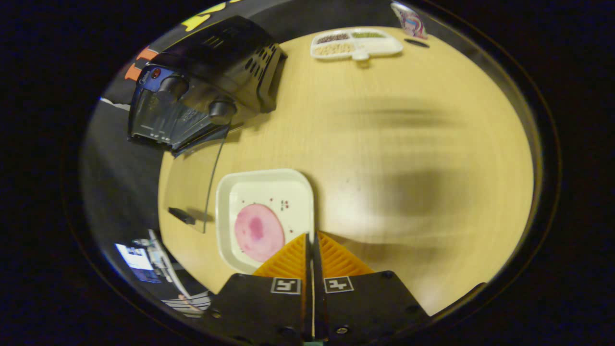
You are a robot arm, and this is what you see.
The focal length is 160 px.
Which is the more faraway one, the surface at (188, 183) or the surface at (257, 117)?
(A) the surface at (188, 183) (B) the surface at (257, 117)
A
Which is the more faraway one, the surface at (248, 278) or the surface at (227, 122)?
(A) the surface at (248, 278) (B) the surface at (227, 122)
B
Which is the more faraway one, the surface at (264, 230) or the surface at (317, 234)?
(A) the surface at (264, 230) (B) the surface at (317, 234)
A
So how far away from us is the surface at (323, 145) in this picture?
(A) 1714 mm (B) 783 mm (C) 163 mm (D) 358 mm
C
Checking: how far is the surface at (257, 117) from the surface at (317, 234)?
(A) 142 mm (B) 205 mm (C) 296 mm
B
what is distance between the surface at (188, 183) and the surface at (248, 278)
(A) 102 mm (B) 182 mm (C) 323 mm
C
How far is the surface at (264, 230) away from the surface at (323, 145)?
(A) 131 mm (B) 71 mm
A
